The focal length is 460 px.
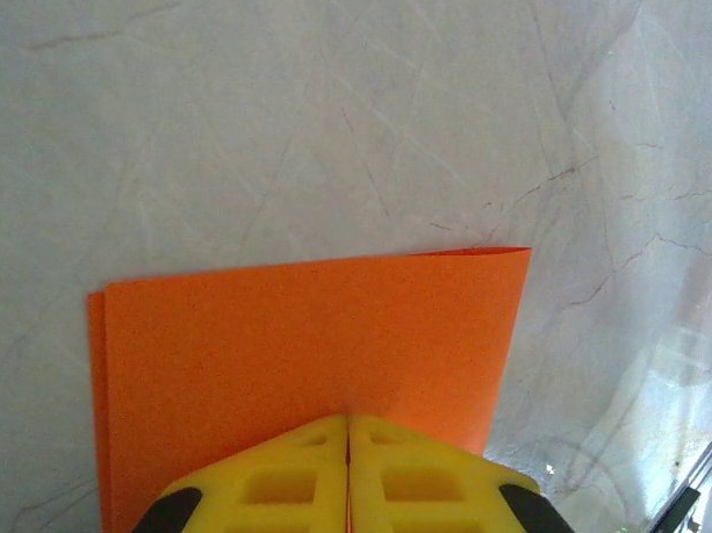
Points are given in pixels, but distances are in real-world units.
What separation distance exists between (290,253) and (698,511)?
0.554 metres

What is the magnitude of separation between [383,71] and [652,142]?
122 millimetres

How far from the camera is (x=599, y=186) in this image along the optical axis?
137 millimetres

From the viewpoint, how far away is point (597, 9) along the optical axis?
0.110 meters

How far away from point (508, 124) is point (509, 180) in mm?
13

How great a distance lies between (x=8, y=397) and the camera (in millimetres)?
53

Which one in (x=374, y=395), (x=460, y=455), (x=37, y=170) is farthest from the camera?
(x=374, y=395)

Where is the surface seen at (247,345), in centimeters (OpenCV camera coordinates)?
(-1.7, 1.3, 7.2)

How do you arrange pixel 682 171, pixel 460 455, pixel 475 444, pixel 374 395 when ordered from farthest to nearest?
1. pixel 682 171
2. pixel 475 444
3. pixel 374 395
4. pixel 460 455

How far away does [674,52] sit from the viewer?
14.4 centimetres

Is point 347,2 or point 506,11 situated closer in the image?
point 347,2

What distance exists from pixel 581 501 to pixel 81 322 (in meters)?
0.238

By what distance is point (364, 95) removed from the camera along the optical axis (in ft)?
0.243

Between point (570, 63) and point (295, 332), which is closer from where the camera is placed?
point (295, 332)

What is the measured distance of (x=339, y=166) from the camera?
0.245ft

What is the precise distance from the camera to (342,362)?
0.086 meters

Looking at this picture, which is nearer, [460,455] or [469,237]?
[460,455]

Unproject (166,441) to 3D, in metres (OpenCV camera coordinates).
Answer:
(-0.029, 0.027, 0.068)

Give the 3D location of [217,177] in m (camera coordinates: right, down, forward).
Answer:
(-0.019, -0.012, 0.062)

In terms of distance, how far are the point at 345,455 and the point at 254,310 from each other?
0.027 meters

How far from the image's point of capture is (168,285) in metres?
0.062

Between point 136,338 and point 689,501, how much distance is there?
50.6 centimetres

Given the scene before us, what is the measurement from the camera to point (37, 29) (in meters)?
0.046
